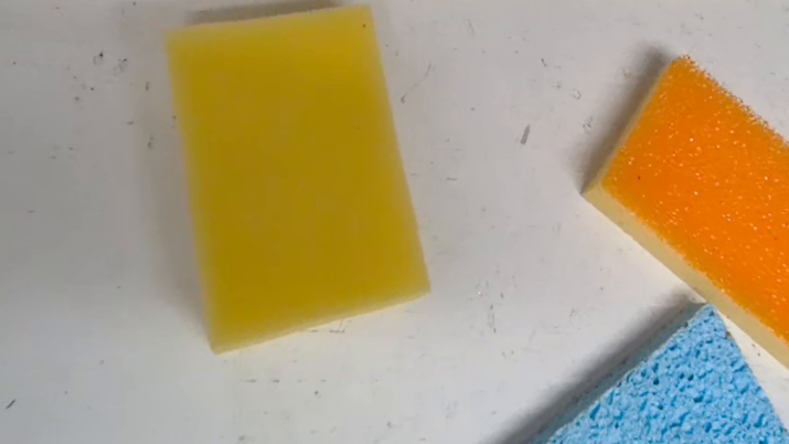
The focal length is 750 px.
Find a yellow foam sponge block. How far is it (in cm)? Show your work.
Location: (305, 223)
Opposite edges: (258, 19), (321, 323)
Size in pixels = √((321 − 258)² + (323 − 19)²) = 310 px
True size ≈ 9.7 cm
Depth = focal length × true size ÷ size in pixels = 750 × 9.7 ÷ 310 = 23.5 cm
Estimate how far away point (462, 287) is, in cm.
28.0
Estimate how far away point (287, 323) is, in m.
0.232
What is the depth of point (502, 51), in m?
0.313
